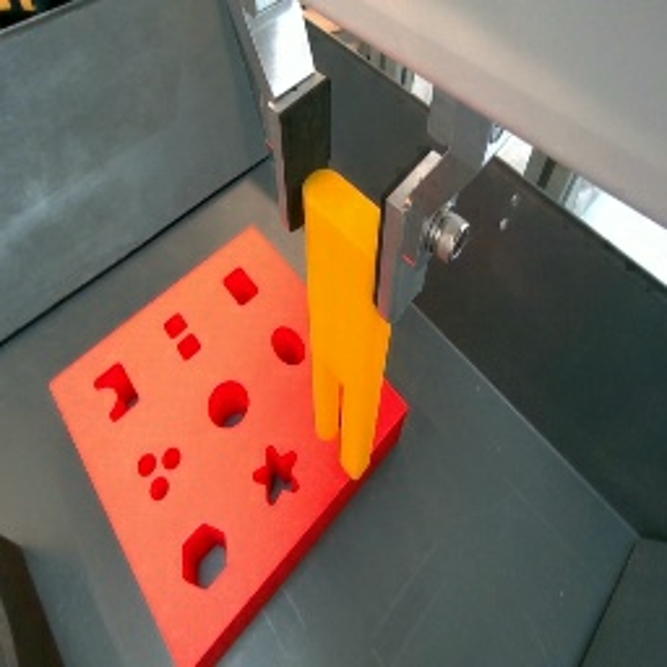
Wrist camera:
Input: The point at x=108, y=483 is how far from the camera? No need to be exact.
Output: ~32 cm.
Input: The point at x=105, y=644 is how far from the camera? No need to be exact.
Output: ~32 cm.
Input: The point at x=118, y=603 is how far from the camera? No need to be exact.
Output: ~33 cm.
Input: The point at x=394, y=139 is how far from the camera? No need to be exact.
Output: ~42 cm.
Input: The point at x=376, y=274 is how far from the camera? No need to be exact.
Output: ~13 cm.
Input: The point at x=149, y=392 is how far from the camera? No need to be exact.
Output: ~36 cm.
